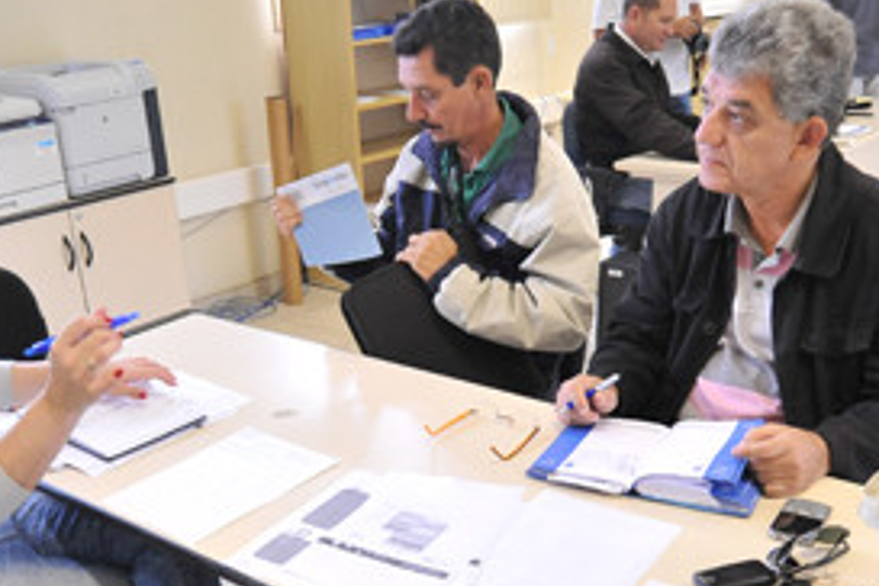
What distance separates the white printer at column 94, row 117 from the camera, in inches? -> 121.7 inches
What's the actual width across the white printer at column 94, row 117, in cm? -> 45.8 centimetres
